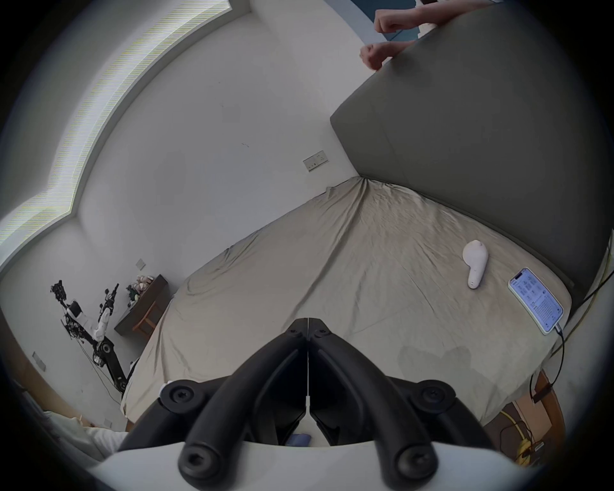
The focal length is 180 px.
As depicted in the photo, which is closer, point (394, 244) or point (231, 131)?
point (394, 244)

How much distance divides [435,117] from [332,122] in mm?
959

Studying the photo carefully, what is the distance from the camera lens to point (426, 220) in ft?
1.66

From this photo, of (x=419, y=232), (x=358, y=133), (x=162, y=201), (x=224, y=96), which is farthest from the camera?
(x=162, y=201)

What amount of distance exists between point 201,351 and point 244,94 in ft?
5.26

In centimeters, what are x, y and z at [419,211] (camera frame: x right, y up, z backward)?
(40.1, 12.3, -56.3)

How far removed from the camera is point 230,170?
1262 millimetres

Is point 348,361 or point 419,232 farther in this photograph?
point 419,232

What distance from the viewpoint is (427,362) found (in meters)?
0.23

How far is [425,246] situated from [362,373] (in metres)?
0.49

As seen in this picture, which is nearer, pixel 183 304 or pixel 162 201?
pixel 183 304

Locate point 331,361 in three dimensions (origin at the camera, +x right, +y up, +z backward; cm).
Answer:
(1.1, -5.0, -6.8)

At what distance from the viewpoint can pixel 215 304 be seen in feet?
2.71

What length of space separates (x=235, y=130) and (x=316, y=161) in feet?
2.19

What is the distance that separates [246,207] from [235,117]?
726 mm

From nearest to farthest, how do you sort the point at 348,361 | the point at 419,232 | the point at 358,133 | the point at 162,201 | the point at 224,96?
1. the point at 348,361
2. the point at 419,232
3. the point at 358,133
4. the point at 224,96
5. the point at 162,201

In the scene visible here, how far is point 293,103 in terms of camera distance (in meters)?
1.06

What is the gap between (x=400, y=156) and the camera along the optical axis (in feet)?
1.94

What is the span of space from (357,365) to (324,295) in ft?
1.49

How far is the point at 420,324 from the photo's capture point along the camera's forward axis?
289 mm

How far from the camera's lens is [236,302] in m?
0.74

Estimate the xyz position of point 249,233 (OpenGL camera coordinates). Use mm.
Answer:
(-490, 110, -1507)

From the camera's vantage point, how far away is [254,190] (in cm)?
135.3
